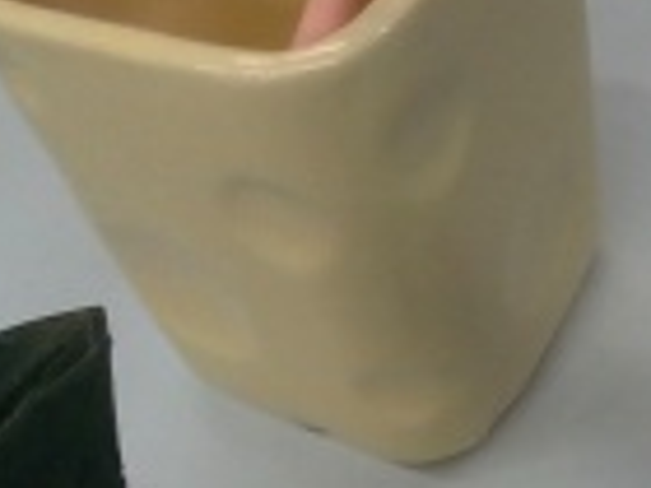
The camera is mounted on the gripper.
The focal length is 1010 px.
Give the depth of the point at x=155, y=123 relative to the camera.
The point at x=155, y=123 is at a depth of 15.3 centimeters.
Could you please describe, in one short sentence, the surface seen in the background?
It is a plain, light grey surface.
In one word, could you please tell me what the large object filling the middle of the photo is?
Cup
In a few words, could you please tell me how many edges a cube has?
Twelve edges
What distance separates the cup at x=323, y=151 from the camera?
The estimated depth of the cup at x=323, y=151 from the camera is 14.3 centimeters.
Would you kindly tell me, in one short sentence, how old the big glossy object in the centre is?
I'm sorry, but its age can't be told from the photo.
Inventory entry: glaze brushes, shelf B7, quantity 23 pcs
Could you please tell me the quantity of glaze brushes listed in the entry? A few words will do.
23 pcs
